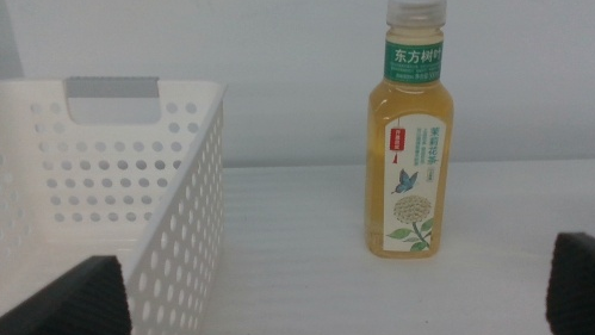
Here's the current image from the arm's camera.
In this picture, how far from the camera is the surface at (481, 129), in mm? approximately 608 mm
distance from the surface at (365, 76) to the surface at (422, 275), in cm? approximately 25.1 cm
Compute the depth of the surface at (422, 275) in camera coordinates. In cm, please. approximately 41.3 cm
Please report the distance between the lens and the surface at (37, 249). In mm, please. approximately 455 mm
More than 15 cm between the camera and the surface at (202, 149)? yes
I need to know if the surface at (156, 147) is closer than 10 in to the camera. no
